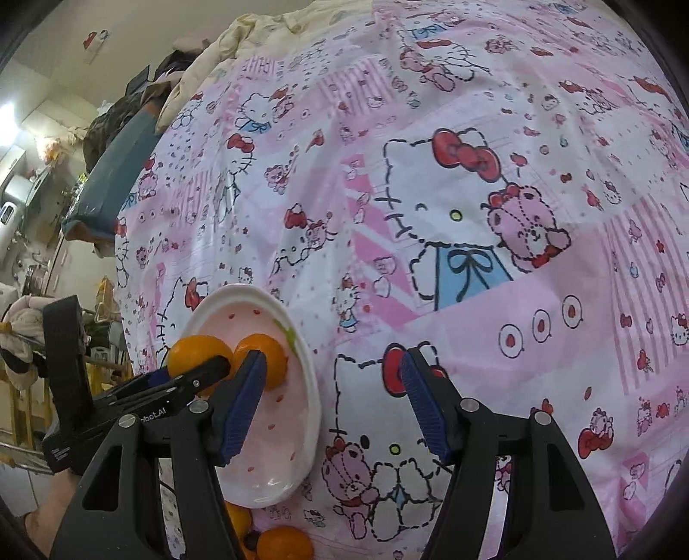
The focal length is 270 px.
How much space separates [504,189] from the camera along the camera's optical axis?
0.140 meters

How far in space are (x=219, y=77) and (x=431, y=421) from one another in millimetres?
761

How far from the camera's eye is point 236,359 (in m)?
0.191

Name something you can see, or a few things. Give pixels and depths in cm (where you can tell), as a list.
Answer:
- cream quilt [241,38]
- plate [310,387]: 16.3 cm
- large [193,351]: 17.7 cm
- small [271,353]

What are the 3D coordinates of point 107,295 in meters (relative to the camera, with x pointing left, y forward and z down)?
(1.730, 1.489, 0.066)

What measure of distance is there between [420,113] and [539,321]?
187mm

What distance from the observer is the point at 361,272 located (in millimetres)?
177

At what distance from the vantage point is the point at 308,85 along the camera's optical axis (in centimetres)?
27.9

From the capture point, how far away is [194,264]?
0.306 metres

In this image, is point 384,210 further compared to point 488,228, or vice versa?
point 384,210

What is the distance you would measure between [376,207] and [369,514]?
216 millimetres

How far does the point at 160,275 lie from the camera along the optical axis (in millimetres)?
324

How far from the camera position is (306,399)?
179 millimetres

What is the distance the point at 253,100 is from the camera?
359 mm

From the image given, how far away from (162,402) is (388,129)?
10.62 inches

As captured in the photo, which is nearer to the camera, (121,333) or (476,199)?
(476,199)

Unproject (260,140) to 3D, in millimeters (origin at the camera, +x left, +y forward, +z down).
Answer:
(101, 316, -201)

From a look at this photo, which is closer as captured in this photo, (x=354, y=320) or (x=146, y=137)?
(x=354, y=320)
